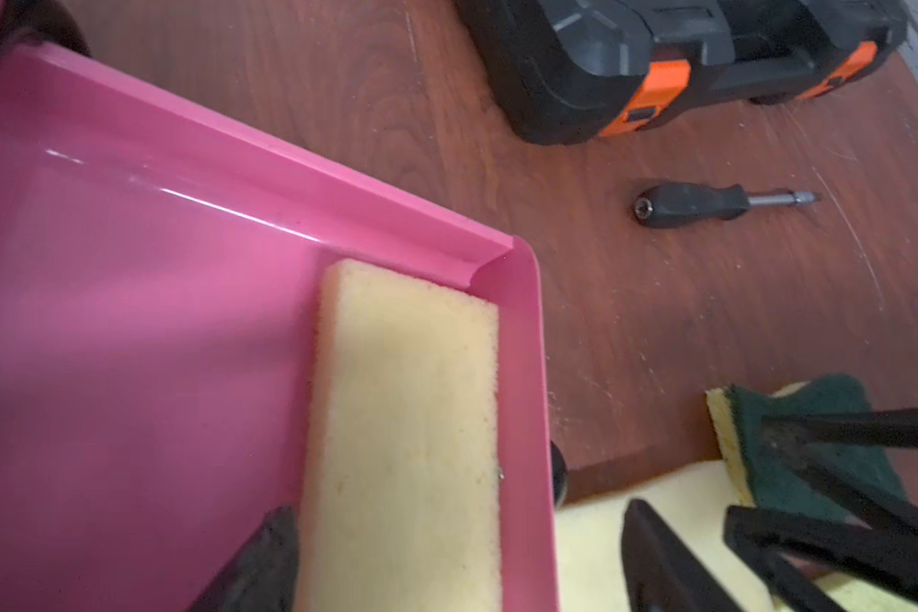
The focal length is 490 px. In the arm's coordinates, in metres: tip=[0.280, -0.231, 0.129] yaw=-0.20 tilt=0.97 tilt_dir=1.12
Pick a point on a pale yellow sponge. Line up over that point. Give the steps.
Pale yellow sponge: pixel (407, 440)
Spot straight below the gripper: (386, 510)
Error right in the picture: about 0.006 m
Error up in the picture: about 0.020 m
Picture right, in the arm's axes = (cos(yaw), sin(yaw)) = (cos(-0.20), sin(-0.20)) = (0.980, -0.199)
Picture up, in the arm's axes = (-sin(yaw), cos(yaw)) = (0.199, 0.980)
Move = error right * picture right + error up * picture up = 0.006 * (0.980, -0.199) + 0.020 * (0.199, 0.980) = (0.010, 0.018) m
Target = tip + move = (0.280, -0.231) + (0.010, 0.018) = (0.290, -0.213) m
Length of the move = sqrt(0.010^2 + 0.018^2) = 0.021 m
Already lined up (within 0.02 m)? 0.021 >= 0.02, so no
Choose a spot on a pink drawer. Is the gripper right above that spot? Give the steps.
Pink drawer: pixel (249, 165)
Spot straight below the gripper: (386, 510)
Error right in the picture: about -0.059 m
Error up in the picture: about 0.097 m
Picture right, in the arm's axes = (cos(yaw), sin(yaw)) = (cos(-0.20), sin(-0.20)) = (0.980, -0.199)
Picture up, in the arm's axes = (-sin(yaw), cos(yaw)) = (0.199, 0.980)
Move = error right * picture right + error up * picture up = -0.059 * (0.980, -0.199) + 0.097 * (0.199, 0.980) = (-0.039, 0.107) m
Target = tip + move = (0.280, -0.231) + (-0.039, 0.107) = (0.241, -0.124) m
Length of the move = sqrt((-0.039)^2 + 0.107^2) = 0.114 m
Lined up (within 0.02 m)? 0.114 >= 0.02, so no
